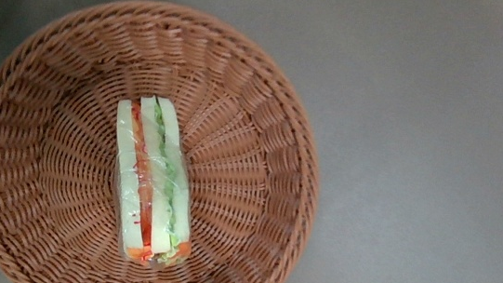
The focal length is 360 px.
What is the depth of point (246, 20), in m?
0.329
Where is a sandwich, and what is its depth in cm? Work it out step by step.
Pixel: (153, 181)
Edge pixels: (148, 97), (157, 268)
Size in the image = sqrt((157 - 148)**2 + (268 - 97)**2) = 171 px
Physical size ~ 14.9 cm
Depth = focal length * physical size / size in the image = 360 * 14.9 / 171 = 31.4 cm
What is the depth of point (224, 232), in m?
0.351
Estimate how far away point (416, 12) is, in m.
0.328
